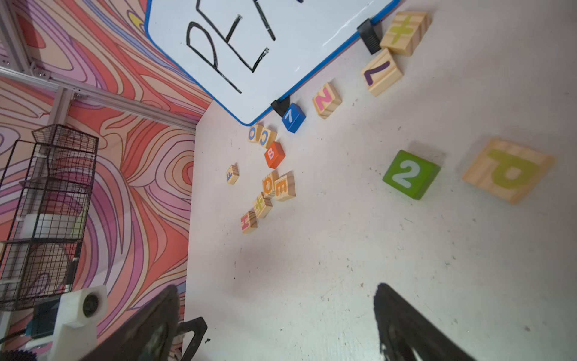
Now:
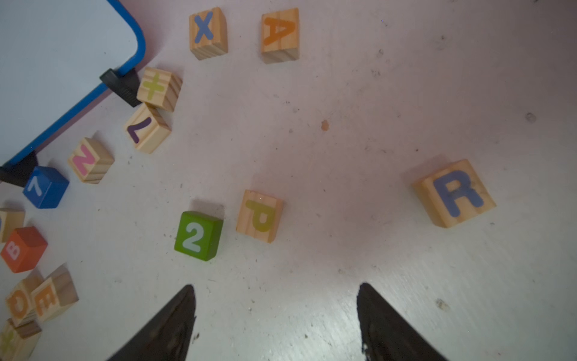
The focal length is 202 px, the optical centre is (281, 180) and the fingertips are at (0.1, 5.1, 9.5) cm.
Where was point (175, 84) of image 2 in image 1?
[424, 25]
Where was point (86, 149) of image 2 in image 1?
[326, 91]
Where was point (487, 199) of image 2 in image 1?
out of view
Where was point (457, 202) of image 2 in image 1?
out of view
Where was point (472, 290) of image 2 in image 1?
out of view
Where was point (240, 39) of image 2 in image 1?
out of view
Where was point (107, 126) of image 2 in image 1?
[342, 74]
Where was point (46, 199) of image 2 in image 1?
[293, 125]
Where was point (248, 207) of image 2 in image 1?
[490, 158]
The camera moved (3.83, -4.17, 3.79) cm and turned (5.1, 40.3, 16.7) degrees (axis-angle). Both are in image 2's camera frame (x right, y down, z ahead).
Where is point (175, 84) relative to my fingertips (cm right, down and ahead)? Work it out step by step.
Same point in image 1: (424, 25)
Lens distortion: small
With the camera's turn undone = (424, 25) rotated by (-5.1, -40.3, -16.7) degrees = (225, 59)
Parallax in x = 225 - 175 = 50 px
Pixels from centre = 225 - 281 = -56 px
Depth = (focal length * move right - pixels from centre * move ahead) / parallax = (202 * 3.83 - (-56) * 3.79) / 50 = (773.66 - (-212.24)) / 50 = 985.9 / 50 = 19.7 cm
Right of the camera: about -10.3 cm
Down from the camera: about -8.7 cm
Offset = (right, down, depth) - fingertips = (-10.3, -8.7, 19.7) - (0.1, 5.1, 9.5) = (-10.4, -13.8, 10.2) cm
Is that point where the fingertips would close? no
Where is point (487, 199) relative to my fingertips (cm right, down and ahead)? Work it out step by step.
Same point in image 1: out of view, so can't triangulate
Estimated depth: about 12.2 cm
Right of the camera = (x - centre x) * depth / focal length = (487 - 281) * 12.2 / 202 = 12.4 cm
Down from the camera = (y - centre y) * depth / focal length = (199 - 180) * 12.2 / 202 = 1.1 cm
Offset = (right, down, depth) - fingertips = (12.4, 1.1, 12.2) - (0.1, 5.1, 9.5) = (12.3, -4.0, 2.7) cm
Is that point where the fingertips would close? no
